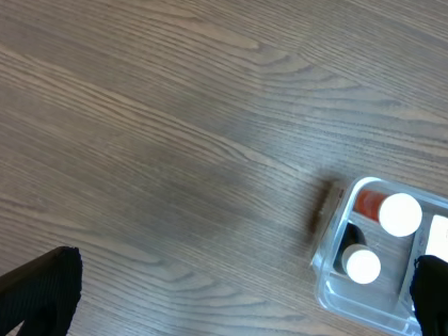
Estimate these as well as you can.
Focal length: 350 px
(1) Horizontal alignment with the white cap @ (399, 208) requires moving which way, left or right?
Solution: Right
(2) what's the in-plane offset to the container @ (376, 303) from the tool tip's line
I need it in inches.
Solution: Right: 6.1 inches, then down: 10.9 inches
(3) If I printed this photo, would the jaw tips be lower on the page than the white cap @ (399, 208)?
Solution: Yes
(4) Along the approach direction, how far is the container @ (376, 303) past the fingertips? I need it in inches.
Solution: 8.5 inches
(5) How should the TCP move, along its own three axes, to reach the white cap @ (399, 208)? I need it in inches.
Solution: Right: 4.9 inches, then down: 3.8 inches, then forward: 6.2 inches
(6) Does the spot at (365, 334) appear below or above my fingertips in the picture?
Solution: Below
